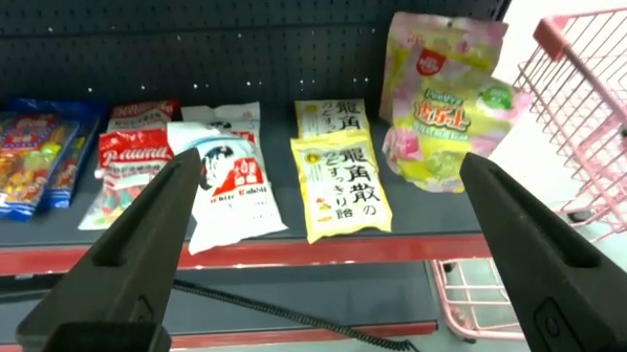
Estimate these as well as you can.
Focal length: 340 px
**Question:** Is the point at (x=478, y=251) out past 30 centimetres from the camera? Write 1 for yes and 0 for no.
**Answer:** 1

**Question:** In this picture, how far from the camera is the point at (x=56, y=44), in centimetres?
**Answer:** About 46.7 centimetres from the camera.

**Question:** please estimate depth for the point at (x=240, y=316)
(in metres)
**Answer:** Approximately 0.663 metres.

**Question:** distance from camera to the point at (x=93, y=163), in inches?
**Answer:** I'd estimate 19.4 inches.

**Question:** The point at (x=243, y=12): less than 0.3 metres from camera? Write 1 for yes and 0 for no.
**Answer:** 0

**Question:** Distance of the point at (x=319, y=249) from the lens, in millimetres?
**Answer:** Around 424 millimetres.

